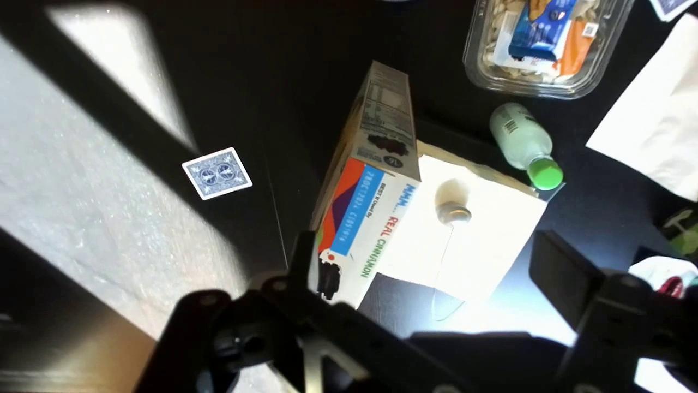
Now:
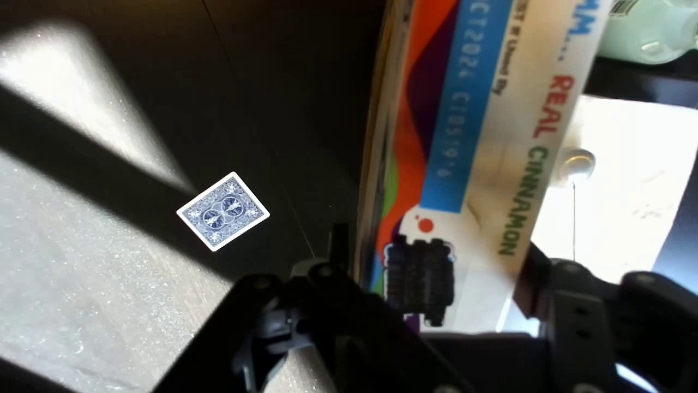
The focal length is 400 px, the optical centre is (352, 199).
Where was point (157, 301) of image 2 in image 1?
[151, 224]
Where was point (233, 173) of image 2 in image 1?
[232, 148]
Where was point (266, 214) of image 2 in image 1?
[249, 183]
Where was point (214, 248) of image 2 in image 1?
[204, 197]
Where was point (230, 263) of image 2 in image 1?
[214, 211]
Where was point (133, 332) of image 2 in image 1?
[126, 242]
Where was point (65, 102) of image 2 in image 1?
[115, 64]
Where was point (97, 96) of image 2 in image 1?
[142, 66]
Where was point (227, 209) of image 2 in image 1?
[221, 172]
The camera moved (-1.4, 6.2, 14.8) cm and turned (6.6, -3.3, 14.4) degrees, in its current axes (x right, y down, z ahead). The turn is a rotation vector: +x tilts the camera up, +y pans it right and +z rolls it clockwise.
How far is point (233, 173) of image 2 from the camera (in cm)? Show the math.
In image 1: (232, 148)
Lens distortion: small
With the camera's turn undone = (232, 148) rotated by (-6.6, 3.3, -14.4) degrees = (254, 222)
Disparity in y = 222 - 173 = 49 px
Pixels from centre = 222 - 199 = 23 px
Depth = (focal length * move down - pixels from centre * move ahead) / disparity = (400 * 6.2 - 23 * 14.8) / 49 = (2480 - 340.4) / 49 = 2139.6 / 49 = 43.7 cm
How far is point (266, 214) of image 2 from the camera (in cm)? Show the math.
In image 1: (249, 183)
Lens distortion: small
With the camera's turn undone = (249, 183) rotated by (-6.6, 3.3, -14.4) degrees = (278, 252)
Disparity in y = 252 - 214 = 38 px
Pixels from centre = 252 - 199 = 53 px
Depth = (focal length * move down - pixels from centre * move ahead) / disparity = (400 * 6.2 - 53 * 14.8) / 38 = (2480 - 784.4) / 38 = 1695.6 / 38 = 44.6 cm
